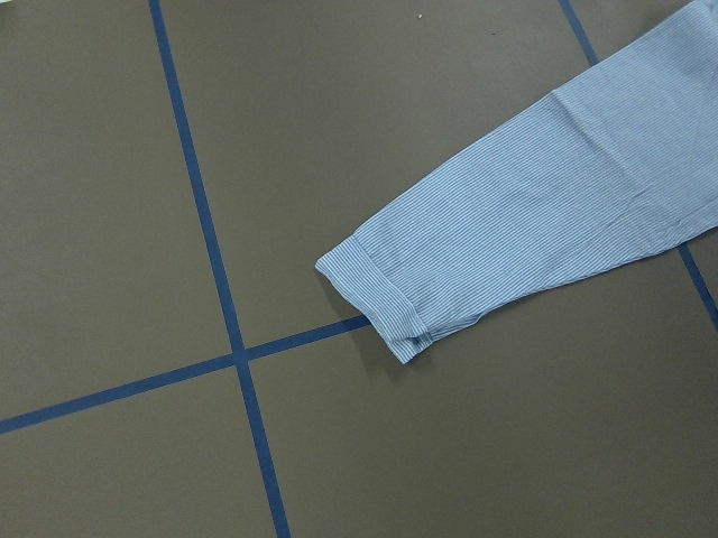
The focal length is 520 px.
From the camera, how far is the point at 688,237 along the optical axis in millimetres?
468

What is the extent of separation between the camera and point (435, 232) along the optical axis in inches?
17.94

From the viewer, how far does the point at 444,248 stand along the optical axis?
45.4cm

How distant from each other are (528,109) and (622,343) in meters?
0.23

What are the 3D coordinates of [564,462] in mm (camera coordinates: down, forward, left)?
(151, 413, -163)

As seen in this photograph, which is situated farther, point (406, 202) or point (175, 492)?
point (406, 202)

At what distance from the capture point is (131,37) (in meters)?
0.50

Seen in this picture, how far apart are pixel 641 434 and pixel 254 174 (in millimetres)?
392

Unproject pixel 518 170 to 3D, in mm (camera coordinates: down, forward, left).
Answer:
(-93, 477, -146)

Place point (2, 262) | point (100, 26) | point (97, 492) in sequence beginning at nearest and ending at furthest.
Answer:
point (97, 492) → point (2, 262) → point (100, 26)

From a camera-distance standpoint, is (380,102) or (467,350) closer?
(467,350)

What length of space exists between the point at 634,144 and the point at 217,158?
388 mm

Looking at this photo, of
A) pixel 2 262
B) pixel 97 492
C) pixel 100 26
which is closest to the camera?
pixel 97 492

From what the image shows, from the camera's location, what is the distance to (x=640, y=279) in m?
0.46

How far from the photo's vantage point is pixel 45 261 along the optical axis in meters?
0.43

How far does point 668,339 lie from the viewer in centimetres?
44.4

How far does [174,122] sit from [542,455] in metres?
0.43

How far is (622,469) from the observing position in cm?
41.4

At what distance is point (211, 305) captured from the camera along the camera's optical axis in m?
0.43

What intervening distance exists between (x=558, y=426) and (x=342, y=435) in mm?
173

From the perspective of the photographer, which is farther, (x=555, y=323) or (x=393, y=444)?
(x=555, y=323)

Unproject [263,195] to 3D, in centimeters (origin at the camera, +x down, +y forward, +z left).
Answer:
(-6.8, 46.1, 8.5)

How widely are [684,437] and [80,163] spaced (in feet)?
1.84
